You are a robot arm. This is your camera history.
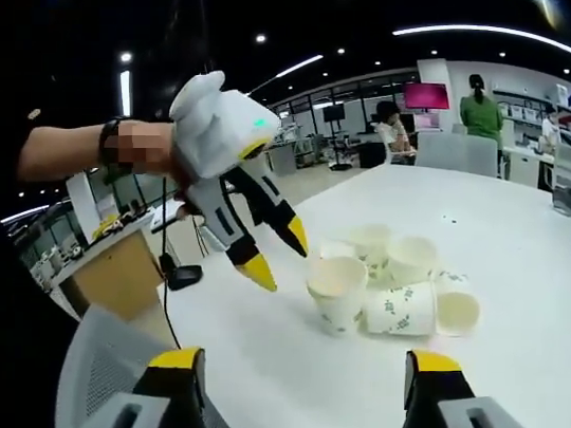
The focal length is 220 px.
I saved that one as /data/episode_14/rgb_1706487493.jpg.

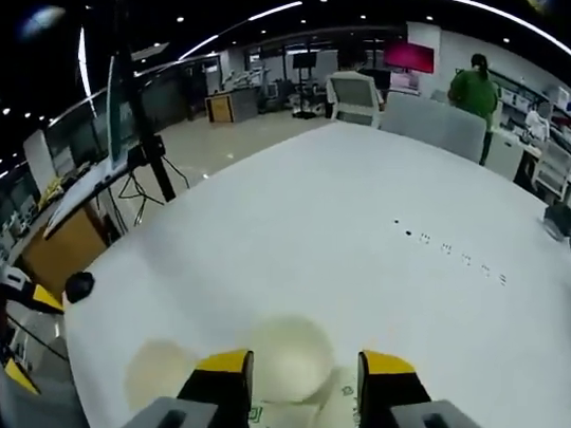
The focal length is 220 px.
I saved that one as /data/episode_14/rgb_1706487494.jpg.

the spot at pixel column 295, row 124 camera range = 3616 millimetres.
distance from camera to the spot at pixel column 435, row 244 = 310 millimetres.
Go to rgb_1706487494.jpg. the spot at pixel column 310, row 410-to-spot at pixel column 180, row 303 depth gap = 160 millimetres.
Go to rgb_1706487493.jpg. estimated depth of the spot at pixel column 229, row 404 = 188 millimetres.
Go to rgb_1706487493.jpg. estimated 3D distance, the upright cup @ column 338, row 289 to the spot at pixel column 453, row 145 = 1066 millimetres.
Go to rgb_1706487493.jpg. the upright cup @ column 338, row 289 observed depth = 237 millimetres.
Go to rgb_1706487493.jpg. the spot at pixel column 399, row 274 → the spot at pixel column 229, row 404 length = 274 millimetres.
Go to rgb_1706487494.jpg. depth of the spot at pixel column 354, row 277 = 281 millimetres.
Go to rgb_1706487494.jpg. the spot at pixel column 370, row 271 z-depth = 287 millimetres.
